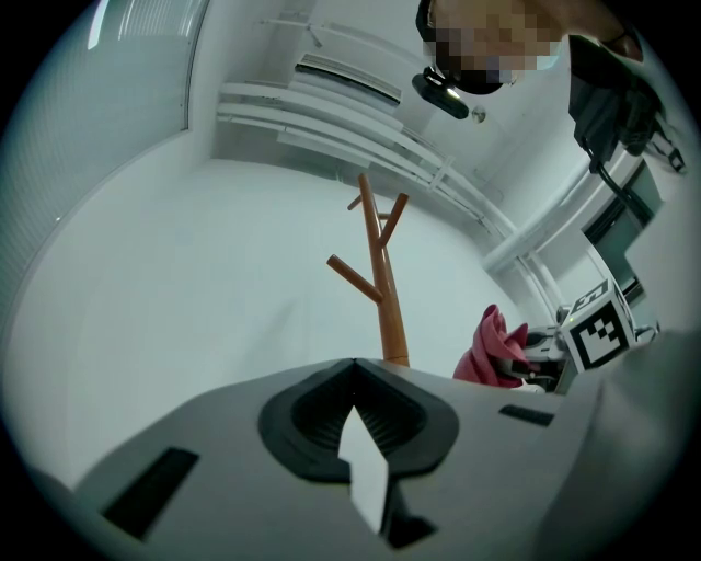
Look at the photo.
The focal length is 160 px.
the pole at (386, 301) z-depth	0.2 m.
the spot at (331, 343) depth value	0.5 m.
nearer the camera, the pink cloth or the spot at (269, 295)	The pink cloth.
est. distance the spot at (483, 206) to the spot at (455, 238)	0.6 m.
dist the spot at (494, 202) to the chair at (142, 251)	Not in this picture.
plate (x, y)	Plate not found.
